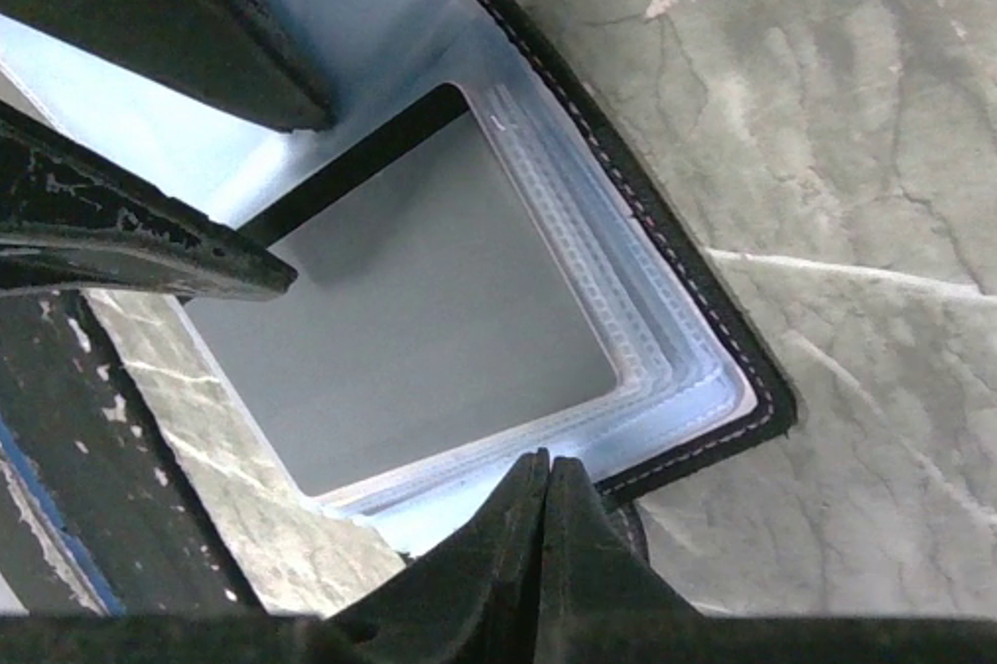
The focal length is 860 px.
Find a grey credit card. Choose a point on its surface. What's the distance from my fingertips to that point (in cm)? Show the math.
Where the fingertips would meet: pixel (547, 474), depth ≈ 14.9 cm
Grey credit card: pixel (422, 345), depth ≈ 15.1 cm
Ahead = object depth - fingertip depth = 15.1 - 14.9 = 0.2 cm
Right of the fingertips ≈ -2.2 cm
Down from the fingertips ≈ -2.2 cm
Total distance = √(ahead² + right² + down²) = √(0.2² + (-2.2)² + (-2.2)²) = 3.1 cm
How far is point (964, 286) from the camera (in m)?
0.12
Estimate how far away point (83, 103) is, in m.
0.16
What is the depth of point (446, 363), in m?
0.15
